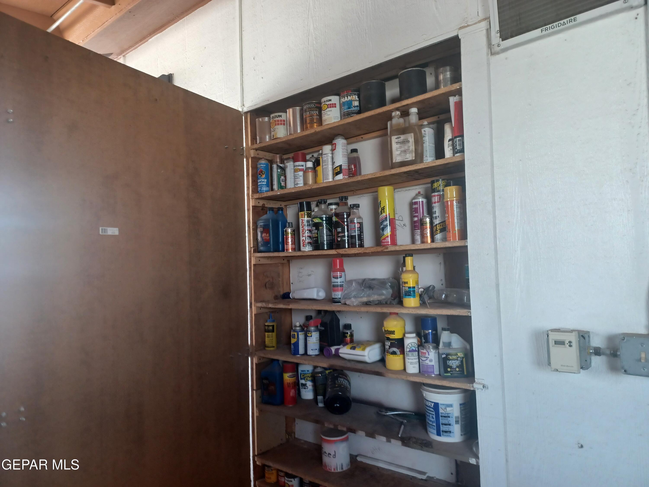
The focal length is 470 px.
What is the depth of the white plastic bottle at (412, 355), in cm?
189.3
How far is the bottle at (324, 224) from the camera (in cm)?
214.9
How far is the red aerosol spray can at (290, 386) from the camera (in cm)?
246.7
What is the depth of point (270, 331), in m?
2.484
